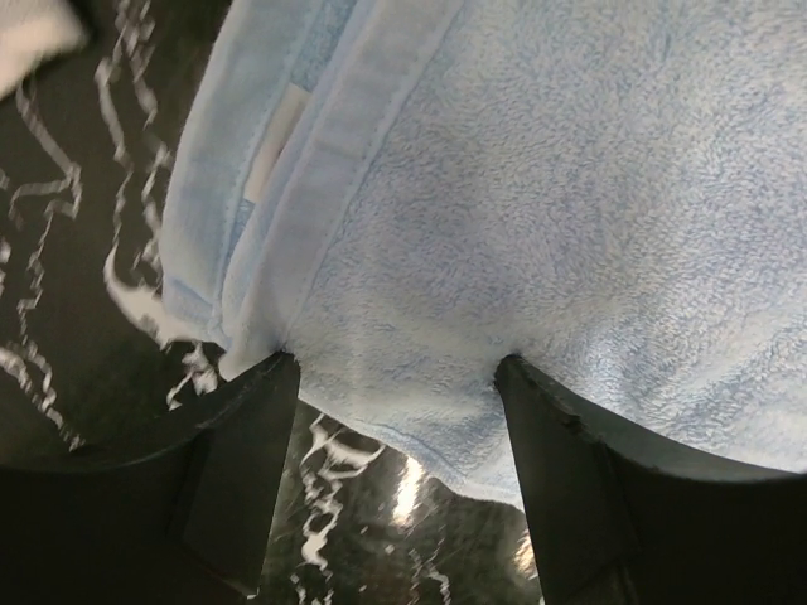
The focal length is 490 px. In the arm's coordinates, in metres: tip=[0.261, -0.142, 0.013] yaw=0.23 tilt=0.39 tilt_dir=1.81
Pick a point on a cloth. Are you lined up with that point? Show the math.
Cloth: pixel (40, 30)
Where the gripper would land: (399, 370)
Error right in the picture ≈ -0.081 m
Error up in the picture ≈ 0.090 m
Picture right, in the arm's axes = (cos(yaw), sin(yaw)) = (cos(0.23), sin(0.23)) = (0.974, 0.228)
Picture up, in the arm's axes = (-sin(yaw), cos(yaw)) = (-0.228, 0.974)
Move = error right · picture right + error up · picture up = -0.081 · (0.974, 0.228) + 0.090 · (-0.228, 0.974) = (-0.099, 0.069) m
New position = tip + move = (0.261, -0.142) + (-0.099, 0.069) = (0.162, -0.073) m
Length of the move = √((-0.099)² + 0.069²) = 0.121 m
Lined up (within 0.02 m)? 0.121 ≥ 0.02, so no
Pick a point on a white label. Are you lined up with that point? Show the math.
White label: pixel (284, 120)
Where the gripper would land: (399, 370)
Error right in the picture ≈ -0.029 m
Error up in the picture ≈ 0.072 m
Picture right, in the arm's axes = (cos(yaw), sin(yaw)) = (cos(0.23), sin(0.23)) = (0.974, 0.228)
Picture up, in the arm's axes = (-sin(yaw), cos(yaw)) = (-0.228, 0.974)
Move = error right · picture right + error up · picture up = -0.029 · (0.974, 0.228) + 0.072 · (-0.228, 0.974) = (-0.045, 0.064) m
New position = tip + move = (0.261, -0.142) + (-0.045, 0.064) = (0.216, -0.078) m
Length of the move = √((-0.045)² + 0.064²) = 0.078 m
Lined up (within 0.02 m)? 0.078 ≥ 0.02, so no
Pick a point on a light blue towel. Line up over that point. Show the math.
Light blue towel: pixel (559, 183)
Where the gripper would land: (399, 370)
Error right in the picture ≈ 0.040 m
Error up in the picture ≈ 0.057 m
Picture right, in the arm's axes = (cos(yaw), sin(yaw)) = (cos(0.23), sin(0.23)) = (0.974, 0.228)
Picture up, in the arm's axes = (-sin(yaw), cos(yaw)) = (-0.228, 0.974)
Move = error right · picture right + error up · picture up = 0.040 · (0.974, 0.228) + 0.057 · (-0.228, 0.974) = (0.026, 0.065) m
New position = tip + move = (0.261, -0.142) + (0.026, 0.065) = (0.287, -0.077) m
Length of the move = √(0.026² + 0.065²) = 0.070 m
Lined up already (within 0.02 m)? 0.070 ≥ 0.02, so no
